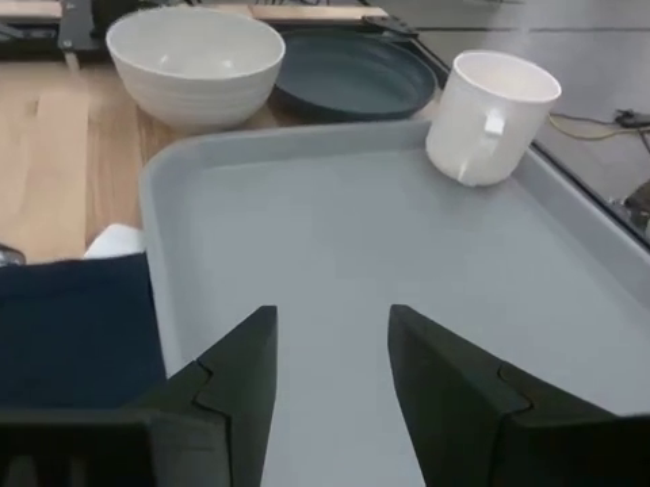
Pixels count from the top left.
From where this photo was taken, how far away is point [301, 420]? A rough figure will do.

Roughly 0.24 metres

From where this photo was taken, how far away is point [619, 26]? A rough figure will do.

Roughly 3.68 metres

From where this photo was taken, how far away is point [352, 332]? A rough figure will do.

Roughly 0.28 metres

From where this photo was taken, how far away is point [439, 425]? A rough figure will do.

Roughly 0.08 metres

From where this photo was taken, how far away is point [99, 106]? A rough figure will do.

Roughly 0.41 metres

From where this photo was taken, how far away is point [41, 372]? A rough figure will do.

Roughly 0.21 metres

